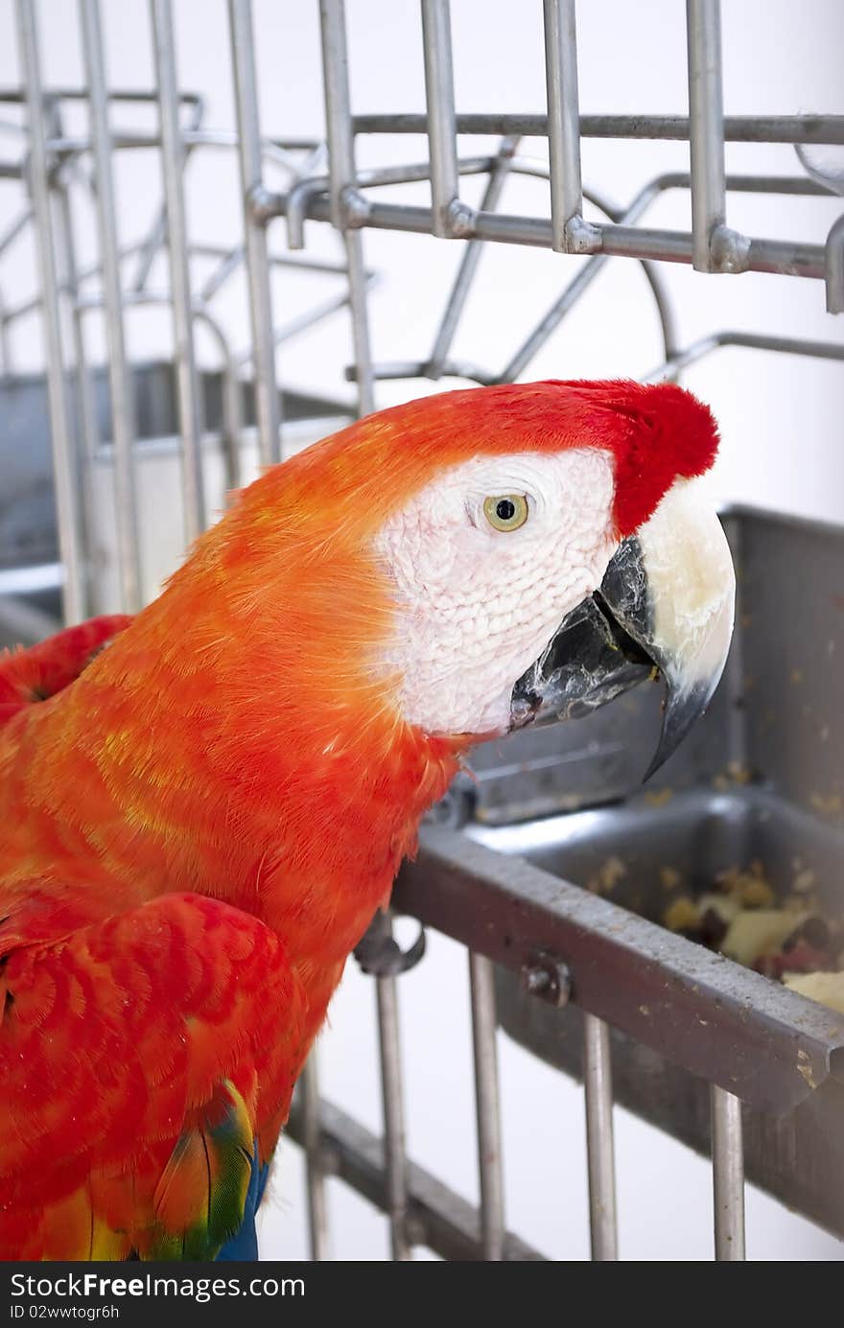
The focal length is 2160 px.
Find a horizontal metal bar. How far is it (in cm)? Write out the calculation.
Pixel: (603, 231)
Endpoints: (309, 207), (823, 263)
Size in the image = √((823 − 309)² + (263 − 207)²) = 517 px
Actual size ≈ 15.0 cm
Depth = focal length × actual size / size in the image = 2160 × 15.0 / 517 = 62.7 cm
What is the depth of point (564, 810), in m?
0.902
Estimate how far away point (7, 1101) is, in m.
0.598
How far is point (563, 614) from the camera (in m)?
0.626
